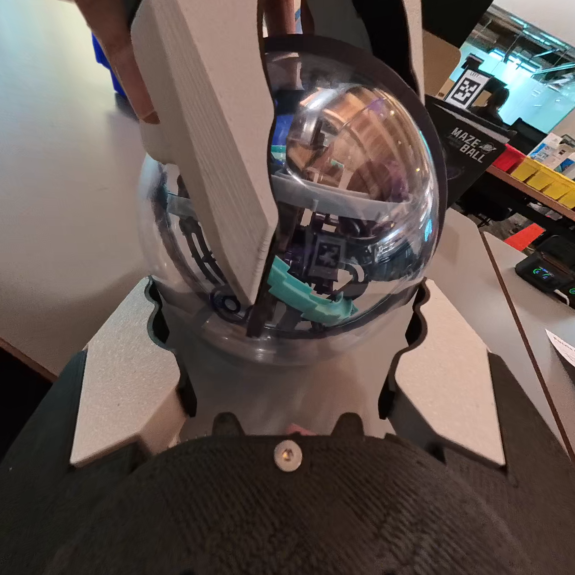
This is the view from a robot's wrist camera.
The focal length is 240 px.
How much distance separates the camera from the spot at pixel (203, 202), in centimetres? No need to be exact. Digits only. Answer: 6
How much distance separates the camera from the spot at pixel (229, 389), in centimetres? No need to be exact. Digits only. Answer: 16
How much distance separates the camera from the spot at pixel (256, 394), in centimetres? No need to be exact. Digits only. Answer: 16
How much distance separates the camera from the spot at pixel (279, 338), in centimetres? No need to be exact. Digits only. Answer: 11
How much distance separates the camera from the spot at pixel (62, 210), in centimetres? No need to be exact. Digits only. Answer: 20
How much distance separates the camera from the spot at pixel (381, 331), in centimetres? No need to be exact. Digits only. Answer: 25
